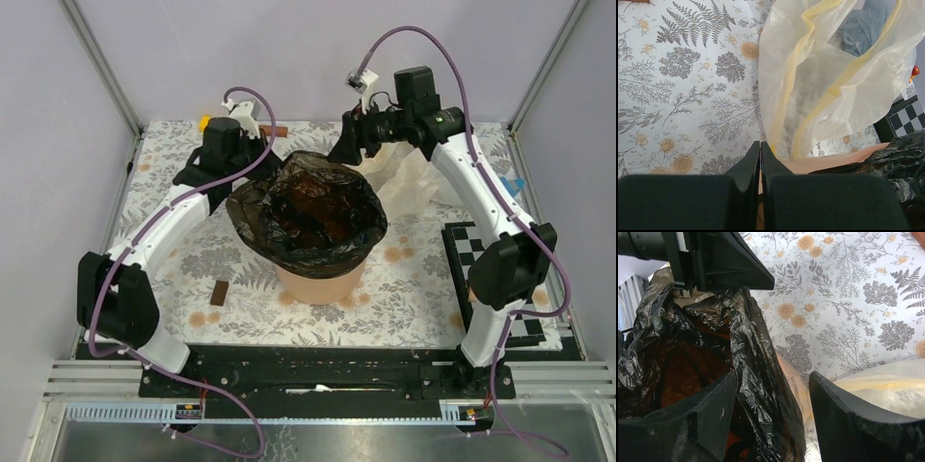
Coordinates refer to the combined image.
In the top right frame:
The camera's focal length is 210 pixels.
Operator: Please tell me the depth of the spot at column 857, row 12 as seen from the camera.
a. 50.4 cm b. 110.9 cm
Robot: a
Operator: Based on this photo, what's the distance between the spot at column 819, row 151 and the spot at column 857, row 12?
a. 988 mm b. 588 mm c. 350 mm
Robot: c
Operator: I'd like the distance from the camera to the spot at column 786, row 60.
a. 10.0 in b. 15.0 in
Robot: b
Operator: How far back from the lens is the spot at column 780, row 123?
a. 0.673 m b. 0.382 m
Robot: b
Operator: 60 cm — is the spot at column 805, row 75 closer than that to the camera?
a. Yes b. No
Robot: a
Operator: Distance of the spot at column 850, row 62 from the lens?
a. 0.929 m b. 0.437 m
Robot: b
